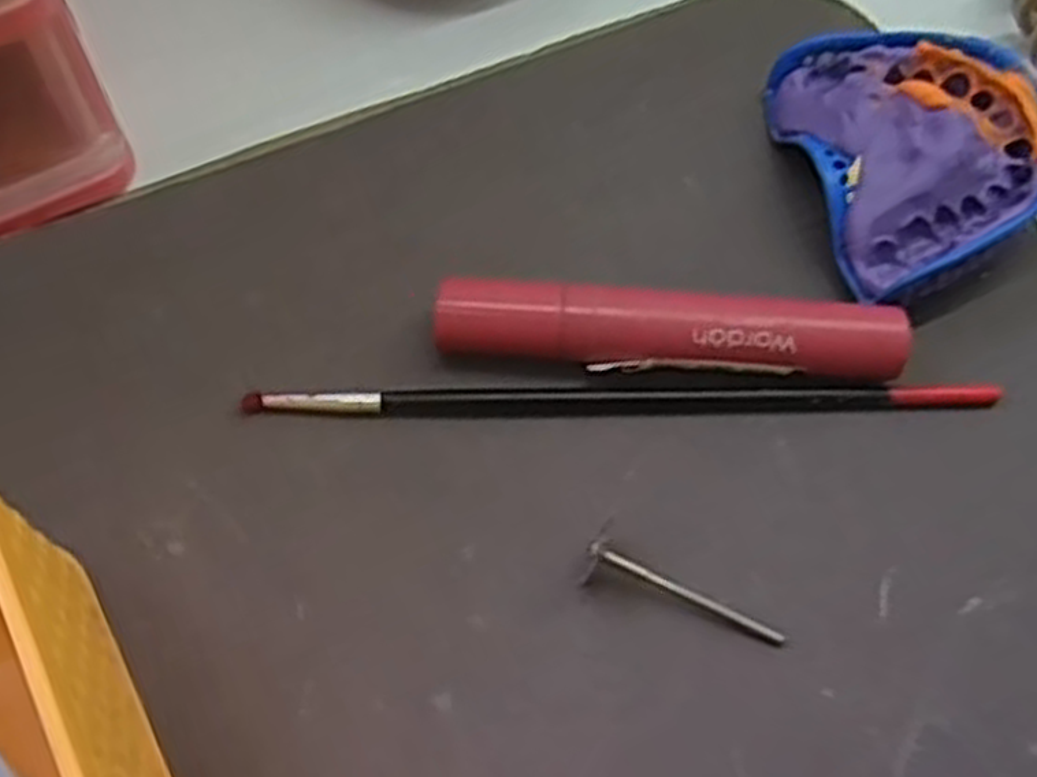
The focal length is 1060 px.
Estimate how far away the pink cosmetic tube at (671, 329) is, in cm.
24.4
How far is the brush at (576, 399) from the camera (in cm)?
24.4
